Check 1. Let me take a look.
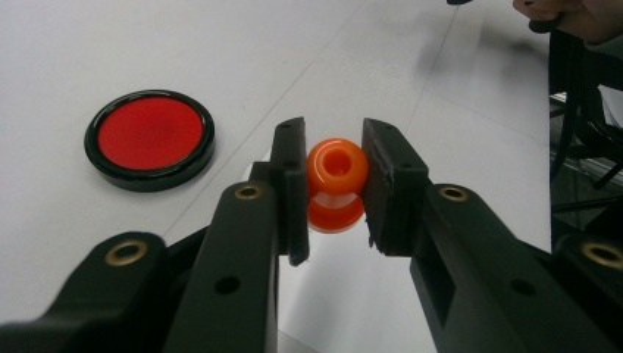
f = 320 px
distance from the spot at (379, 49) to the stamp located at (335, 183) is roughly 23.3 centimetres
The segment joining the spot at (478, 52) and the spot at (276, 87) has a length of 21.6 centimetres.
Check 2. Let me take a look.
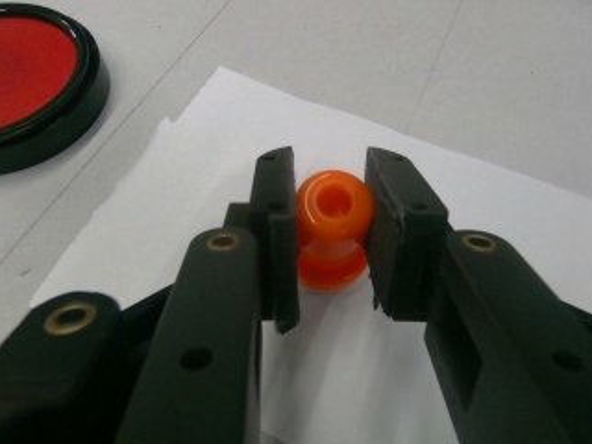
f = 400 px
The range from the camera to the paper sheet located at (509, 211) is 12.7 centimetres.
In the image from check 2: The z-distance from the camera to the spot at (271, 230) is 7.8 centimetres.
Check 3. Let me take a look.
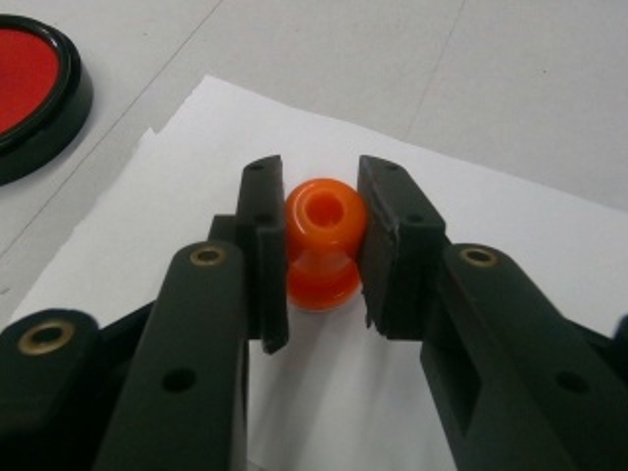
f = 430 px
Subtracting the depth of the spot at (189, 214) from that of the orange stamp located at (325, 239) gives -2.8 centimetres.
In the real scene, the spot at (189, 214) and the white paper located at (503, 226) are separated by 9.3 centimetres, point to point.
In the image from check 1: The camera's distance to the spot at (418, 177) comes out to 8.0 centimetres.
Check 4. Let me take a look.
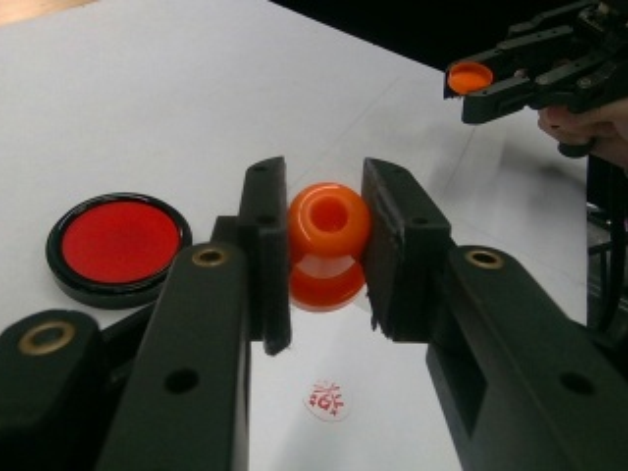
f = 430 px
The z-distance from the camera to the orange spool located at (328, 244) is 9.7 centimetres.
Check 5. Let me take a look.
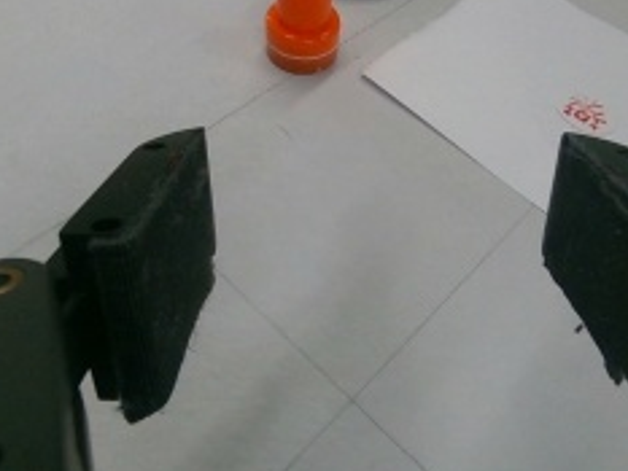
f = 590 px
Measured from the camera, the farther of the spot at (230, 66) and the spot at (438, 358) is the spot at (230, 66).
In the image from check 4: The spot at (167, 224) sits 22.3 centimetres from the camera.
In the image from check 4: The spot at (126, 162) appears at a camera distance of 26.6 centimetres.
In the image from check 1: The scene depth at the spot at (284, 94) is 23.5 centimetres.
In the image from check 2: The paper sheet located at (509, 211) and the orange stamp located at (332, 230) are 6.8 centimetres apart.
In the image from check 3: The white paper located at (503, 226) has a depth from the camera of 12.8 centimetres.
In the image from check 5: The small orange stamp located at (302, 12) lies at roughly 18.9 centimetres from the camera.
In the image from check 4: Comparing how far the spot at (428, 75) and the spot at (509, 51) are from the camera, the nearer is the spot at (509, 51).
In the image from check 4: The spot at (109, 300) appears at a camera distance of 18.9 centimetres.
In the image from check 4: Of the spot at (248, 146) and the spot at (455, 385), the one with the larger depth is the spot at (248, 146).
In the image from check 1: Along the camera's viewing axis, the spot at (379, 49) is 29.0 centimetres out.
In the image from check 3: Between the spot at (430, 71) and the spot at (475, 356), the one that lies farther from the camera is the spot at (430, 71).
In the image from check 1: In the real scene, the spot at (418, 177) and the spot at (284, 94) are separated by 17.3 centimetres, point to point.
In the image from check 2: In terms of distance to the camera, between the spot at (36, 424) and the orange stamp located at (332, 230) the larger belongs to the orange stamp located at (332, 230).
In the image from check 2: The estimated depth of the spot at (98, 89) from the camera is 13.9 centimetres.
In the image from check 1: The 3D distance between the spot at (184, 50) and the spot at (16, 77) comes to 10.5 centimetres.
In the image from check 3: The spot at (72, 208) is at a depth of 12.4 centimetres.
